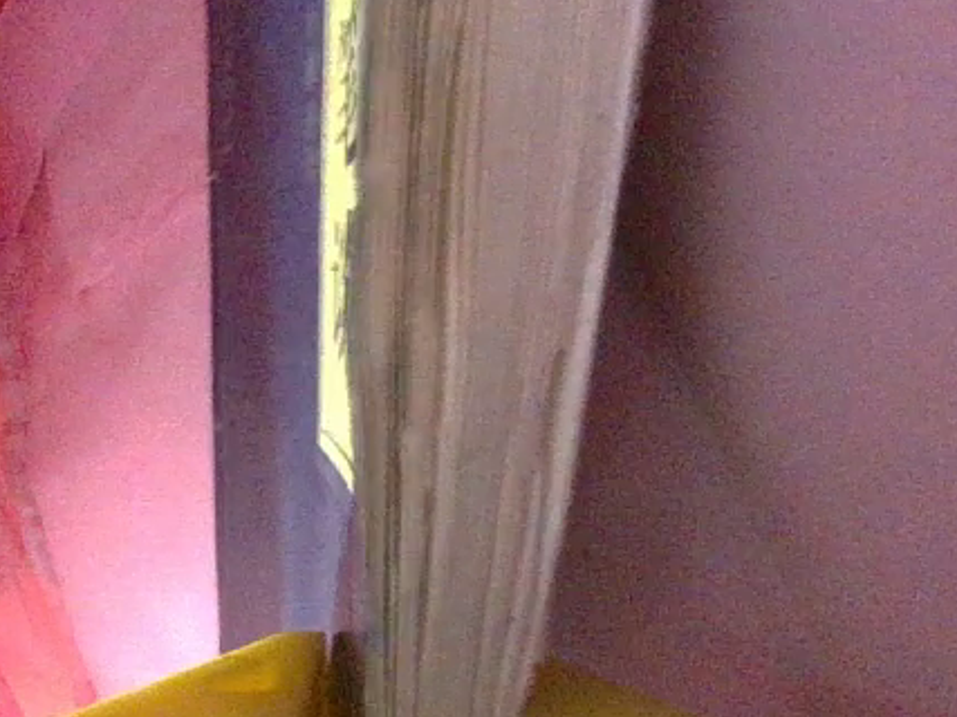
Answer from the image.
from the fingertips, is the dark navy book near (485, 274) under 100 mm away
Yes
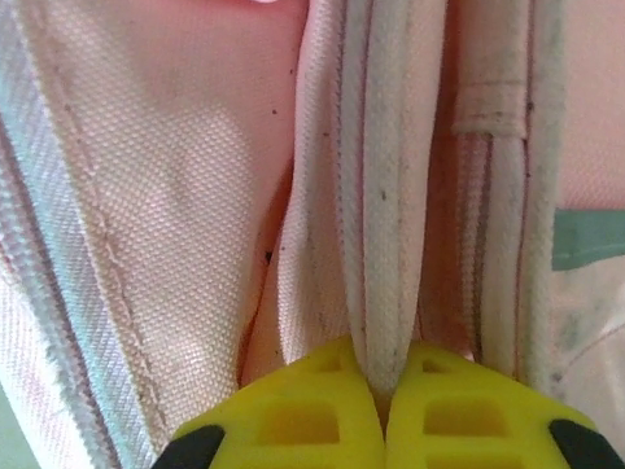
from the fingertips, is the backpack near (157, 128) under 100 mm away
Yes
